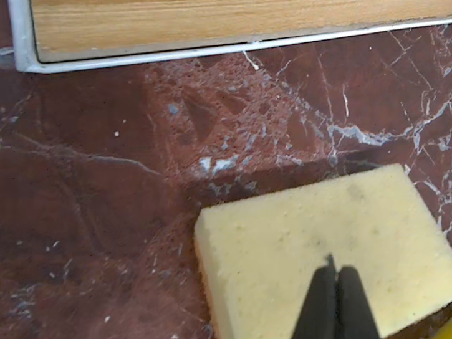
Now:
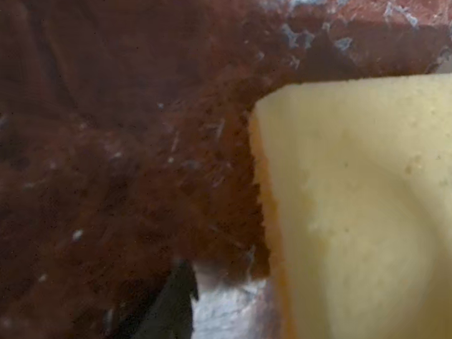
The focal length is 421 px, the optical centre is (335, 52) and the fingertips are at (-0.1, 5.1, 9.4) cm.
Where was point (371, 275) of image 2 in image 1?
[255, 294]
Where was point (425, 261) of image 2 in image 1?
[292, 287]
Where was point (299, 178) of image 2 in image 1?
[211, 251]
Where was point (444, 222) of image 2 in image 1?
[308, 266]
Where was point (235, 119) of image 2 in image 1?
[188, 242]
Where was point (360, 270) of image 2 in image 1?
[248, 292]
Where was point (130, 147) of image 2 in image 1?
[131, 266]
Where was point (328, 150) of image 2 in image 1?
[227, 236]
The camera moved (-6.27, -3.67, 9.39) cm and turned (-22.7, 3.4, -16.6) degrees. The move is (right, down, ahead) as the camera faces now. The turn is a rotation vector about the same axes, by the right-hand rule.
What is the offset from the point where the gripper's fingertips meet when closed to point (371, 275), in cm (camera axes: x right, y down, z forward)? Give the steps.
In image 1: (255, 294)
Lens distortion: small
With the camera's turn undone = (255, 294) rotated by (22.7, -3.4, 16.6) degrees = (203, 78)
Disparity in y = 78 − 275 = -197 px
Pixels from centre = 78 − 52 = 26 px
Depth = (focal length × move down − pixels from centre × move ahead) / disparity = (421 × (-3.67) − 26 × 9.39) / (-197) = (-1545.07 − 244.14) / (-197) = -1789.21 / (-197) = 9.1 cm
Right of the camera ≈ 0.8 cm
Down from the camera ≈ 4.5 cm
Offset = (right, down, depth) − fingertips = (0.8, 4.5, 9.1) − (-0.1, 5.1, 9.4) = (0.9, -0.6, -0.3) cm
If I closed now, would that point be between the fingertips? yes
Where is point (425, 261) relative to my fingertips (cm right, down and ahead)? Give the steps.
In image 1: (292, 287)
Lens distortion: small
With the camera's turn undone = (292, 287) rotated by (22.7, -3.4, 16.6) degrees = (237, 81)
Disparity in x = 237 − 425 = -188 px
Pixels from centre = 237 − 335 = -98 px
Depth = (focal length × move right − pixels from centre × move ahead) / disparity = (421 × (-6.27) − (-98) × 9.39) / (-188) = (-2639.67 − (-920.22)) / (-188) = -1719.45 / (-188) = 9.1 cm
Right of the camera ≈ 2.0 cm
Down from the camera ≈ 4.3 cm
Offset = (right, down, depth) − fingertips = (2.0, 4.3, 9.1) − (-0.1, 5.1, 9.4) = (2.1, -0.8, -0.3) cm
If I closed now, would that point be between the fingertips? maybe
